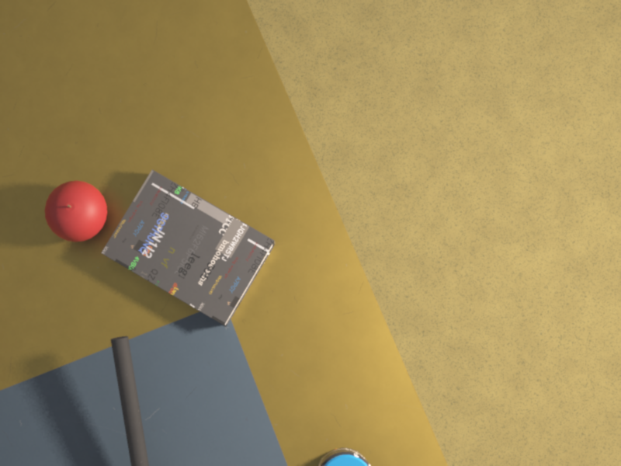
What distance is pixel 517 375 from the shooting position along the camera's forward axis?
2.31 metres

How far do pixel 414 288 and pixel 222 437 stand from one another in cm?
90.7

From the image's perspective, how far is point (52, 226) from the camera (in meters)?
1.48

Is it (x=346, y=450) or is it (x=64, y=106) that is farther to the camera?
(x=64, y=106)

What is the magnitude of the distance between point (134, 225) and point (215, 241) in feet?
0.35

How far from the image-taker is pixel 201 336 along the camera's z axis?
1519 mm

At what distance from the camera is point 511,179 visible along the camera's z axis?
2.37 metres

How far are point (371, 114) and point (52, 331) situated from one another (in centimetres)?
104.3

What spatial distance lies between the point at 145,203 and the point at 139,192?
0.057 ft

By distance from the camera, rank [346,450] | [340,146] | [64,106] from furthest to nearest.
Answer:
[340,146] > [64,106] > [346,450]

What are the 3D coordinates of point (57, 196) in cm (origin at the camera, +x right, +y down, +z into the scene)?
(-31.8, -4.6, 147.8)

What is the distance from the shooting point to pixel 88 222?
1.48 meters

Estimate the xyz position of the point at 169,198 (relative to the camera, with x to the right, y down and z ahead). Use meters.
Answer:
(-0.181, -0.044, 1.509)

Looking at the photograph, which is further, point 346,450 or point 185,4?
point 185,4

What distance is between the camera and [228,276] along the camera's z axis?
4.907ft

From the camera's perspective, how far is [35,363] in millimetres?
1516

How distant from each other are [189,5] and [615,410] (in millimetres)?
1239

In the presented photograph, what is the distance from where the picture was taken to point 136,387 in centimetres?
145.7

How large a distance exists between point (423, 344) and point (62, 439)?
98.3 cm

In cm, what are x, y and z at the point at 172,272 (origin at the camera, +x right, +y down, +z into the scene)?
(-17.5, 5.1, 149.6)

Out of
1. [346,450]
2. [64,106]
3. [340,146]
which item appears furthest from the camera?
[340,146]

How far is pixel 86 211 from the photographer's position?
1.47 meters

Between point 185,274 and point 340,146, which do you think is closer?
point 185,274
